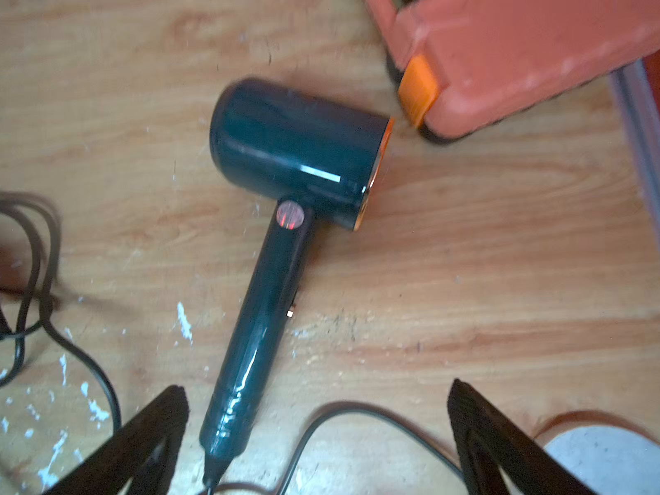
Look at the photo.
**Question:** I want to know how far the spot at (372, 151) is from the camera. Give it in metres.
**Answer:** 0.158 metres

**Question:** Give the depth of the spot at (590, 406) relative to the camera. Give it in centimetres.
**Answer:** 21.0 centimetres

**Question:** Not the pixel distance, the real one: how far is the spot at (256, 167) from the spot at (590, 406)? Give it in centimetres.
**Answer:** 28.4 centimetres

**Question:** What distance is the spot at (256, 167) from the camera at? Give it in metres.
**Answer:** 0.175 metres

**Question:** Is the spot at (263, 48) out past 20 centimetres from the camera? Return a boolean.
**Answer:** true

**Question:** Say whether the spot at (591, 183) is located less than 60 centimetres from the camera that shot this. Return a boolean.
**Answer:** true

